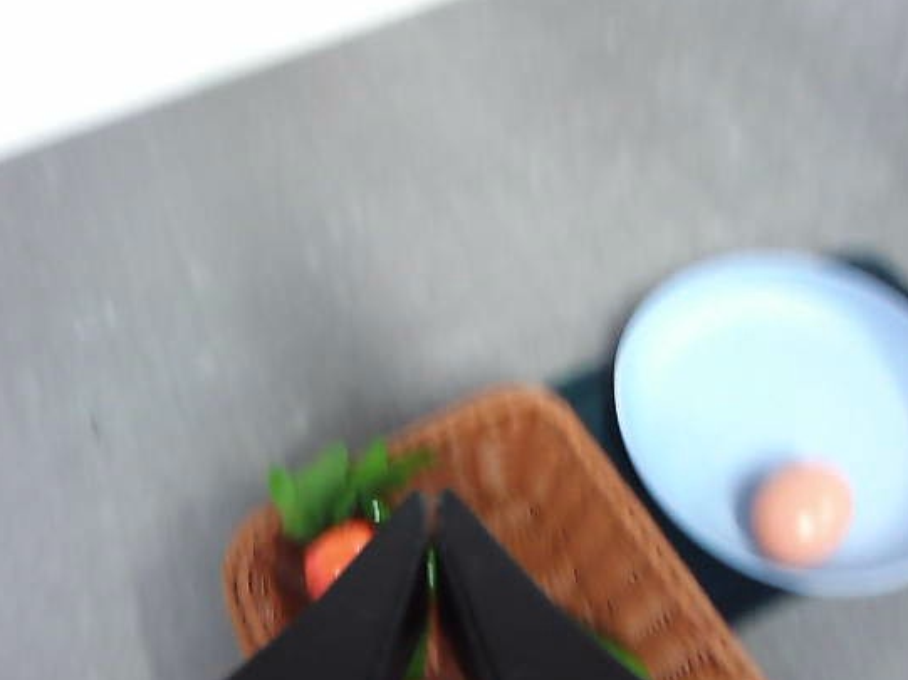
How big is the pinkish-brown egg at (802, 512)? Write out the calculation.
Physical span ≈ 5.4 cm
Edge pixels: (802, 462), (802, 566)
Span in the image = 566 - 462 = 104 px
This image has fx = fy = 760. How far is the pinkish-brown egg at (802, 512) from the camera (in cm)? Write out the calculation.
Depth = focal length × physical span / span in the image = 760 × 5.4 / 104 = 39.5 cm
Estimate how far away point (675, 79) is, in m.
0.65
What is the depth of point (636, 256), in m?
0.55
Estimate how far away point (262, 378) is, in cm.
51.0
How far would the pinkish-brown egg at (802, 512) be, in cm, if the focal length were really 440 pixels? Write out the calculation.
Depth = focal length × physical span / span in the image = 440 × 5.4 / 104 = 22.8 cm
